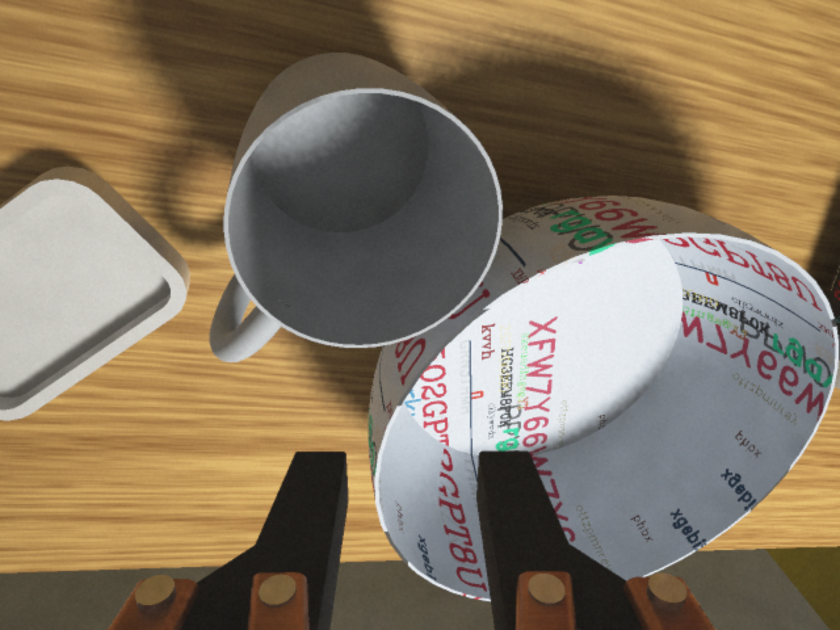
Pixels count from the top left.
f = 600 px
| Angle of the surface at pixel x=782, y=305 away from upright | 7 degrees |
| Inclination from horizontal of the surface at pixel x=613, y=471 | 66 degrees |
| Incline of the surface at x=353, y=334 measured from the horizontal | 90 degrees |
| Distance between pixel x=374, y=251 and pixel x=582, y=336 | 12 centimeters |
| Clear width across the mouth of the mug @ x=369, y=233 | 7 centimeters |
